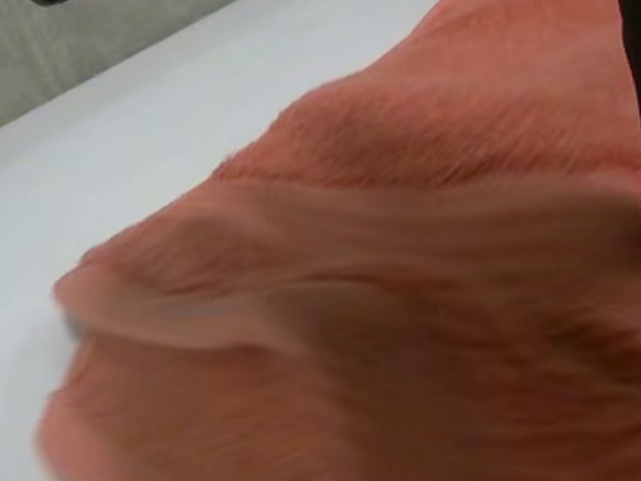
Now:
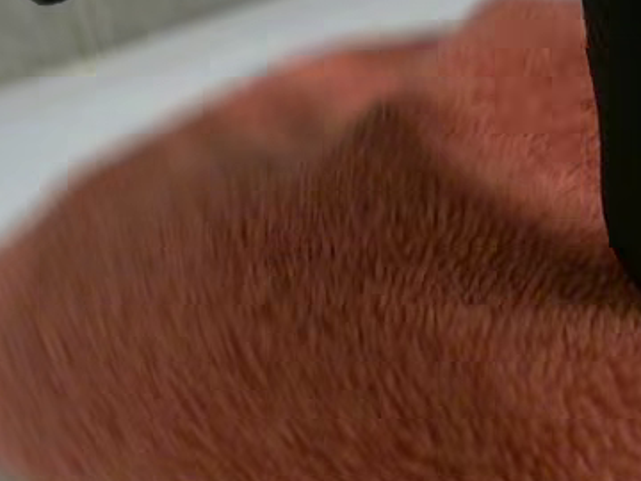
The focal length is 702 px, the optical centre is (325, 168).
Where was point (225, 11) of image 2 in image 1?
[183, 25]
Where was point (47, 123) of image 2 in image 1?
[22, 167]
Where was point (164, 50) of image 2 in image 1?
[129, 74]
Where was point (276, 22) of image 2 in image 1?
[238, 24]
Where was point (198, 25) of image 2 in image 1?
[159, 44]
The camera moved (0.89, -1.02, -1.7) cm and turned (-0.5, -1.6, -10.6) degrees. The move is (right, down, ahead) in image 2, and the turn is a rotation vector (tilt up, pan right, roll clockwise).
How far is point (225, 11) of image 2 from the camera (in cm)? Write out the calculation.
Match in image 1: (183, 25)
Lens distortion: small
With the camera's turn undone = (183, 25) rotated by (0.5, 1.6, 10.6) degrees = (232, -3)
Disparity in y = -3 - 11 = -14 px
Pixels from centre = -3 - 168 = -171 px
Depth = (focal length × move down - pixels from centre × move ahead) / disparity = (702 × (-1.02) - (-171) × (-1.7)) / (-14) = (-716.04 - 290.7) / (-14) = -1006.74 / (-14) = 71.9 cm
